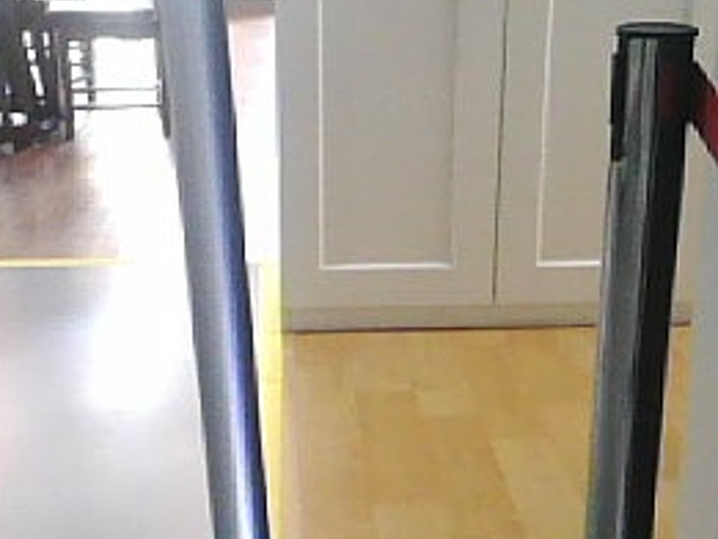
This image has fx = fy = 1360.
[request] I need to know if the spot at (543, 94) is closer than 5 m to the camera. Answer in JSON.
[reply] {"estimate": true}
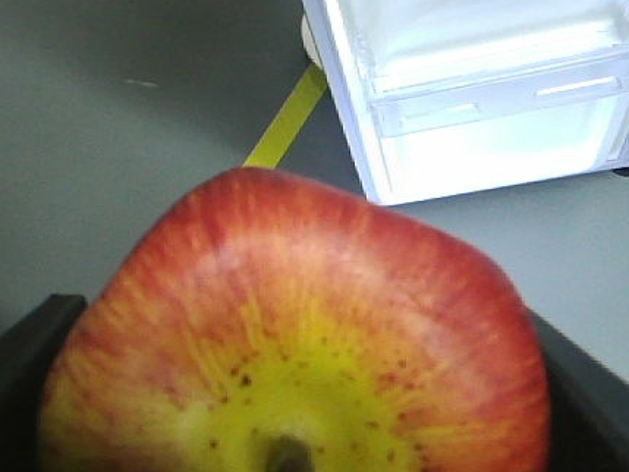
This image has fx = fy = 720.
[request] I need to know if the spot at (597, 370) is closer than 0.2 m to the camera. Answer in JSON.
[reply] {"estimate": true}
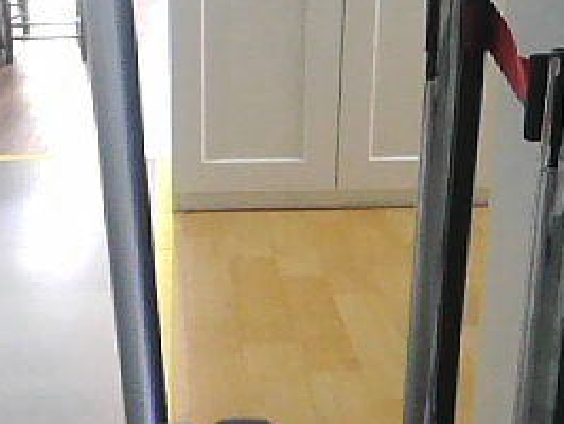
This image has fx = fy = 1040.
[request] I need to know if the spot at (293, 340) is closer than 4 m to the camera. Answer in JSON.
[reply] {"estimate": true}
